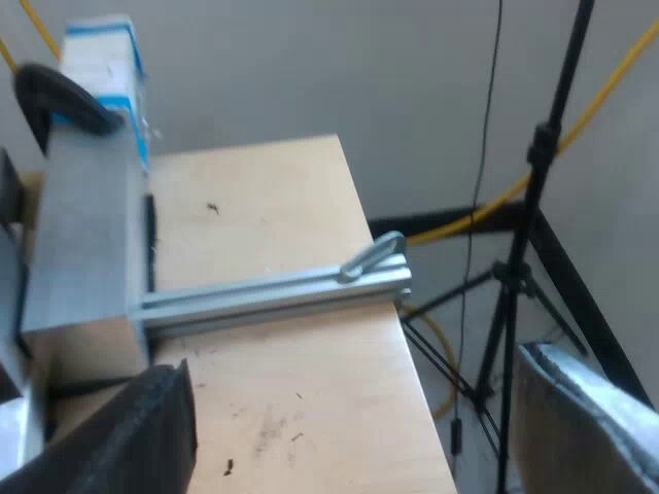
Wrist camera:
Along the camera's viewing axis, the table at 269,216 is 0.679 metres out.
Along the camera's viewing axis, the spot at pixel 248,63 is 1.187 metres out.
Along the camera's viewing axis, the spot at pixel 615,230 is 1.352 metres out.
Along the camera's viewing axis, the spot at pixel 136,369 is 0.538 metres out.
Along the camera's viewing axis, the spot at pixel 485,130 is 1.422 metres out.
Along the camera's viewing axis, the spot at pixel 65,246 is 0.534 metres out.
